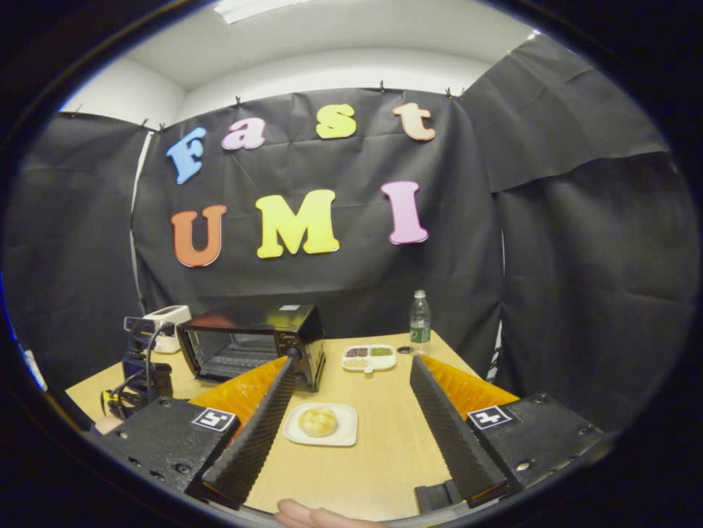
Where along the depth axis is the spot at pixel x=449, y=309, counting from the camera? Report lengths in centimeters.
Approximately 96.4 cm
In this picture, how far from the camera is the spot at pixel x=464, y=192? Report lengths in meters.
Approximately 0.954 m
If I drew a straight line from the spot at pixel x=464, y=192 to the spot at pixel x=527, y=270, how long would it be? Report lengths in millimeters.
Approximately 493 mm
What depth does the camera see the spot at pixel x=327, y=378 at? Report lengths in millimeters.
Approximately 565 mm
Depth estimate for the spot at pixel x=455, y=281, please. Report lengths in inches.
Approximately 37.8 in
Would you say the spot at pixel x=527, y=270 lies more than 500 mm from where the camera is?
Yes
